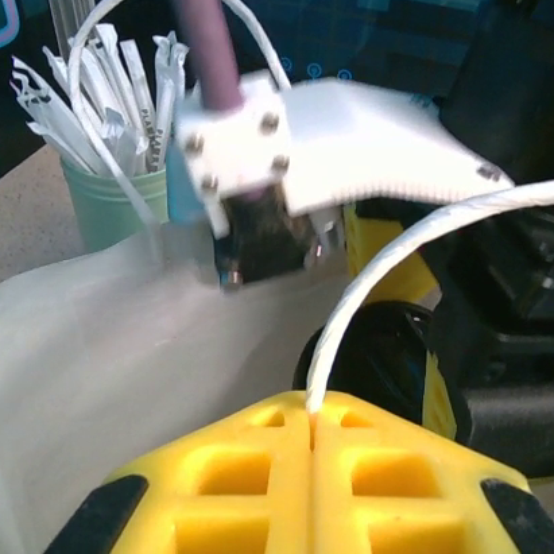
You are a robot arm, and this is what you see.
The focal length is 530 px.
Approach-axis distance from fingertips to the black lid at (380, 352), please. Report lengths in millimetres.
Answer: about 91 mm
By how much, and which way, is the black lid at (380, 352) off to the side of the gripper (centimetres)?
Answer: right: 2.6 cm
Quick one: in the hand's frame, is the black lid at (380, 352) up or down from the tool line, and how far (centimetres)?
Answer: down: 6.1 cm
